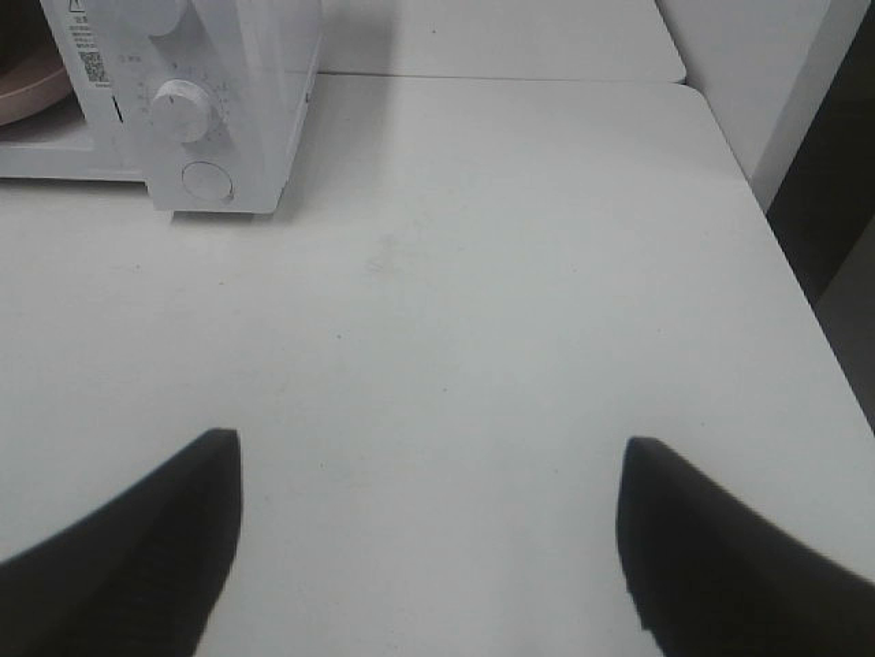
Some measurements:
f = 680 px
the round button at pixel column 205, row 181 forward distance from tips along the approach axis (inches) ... 16
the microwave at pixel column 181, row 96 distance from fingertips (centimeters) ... 39
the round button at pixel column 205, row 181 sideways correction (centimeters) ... left by 16
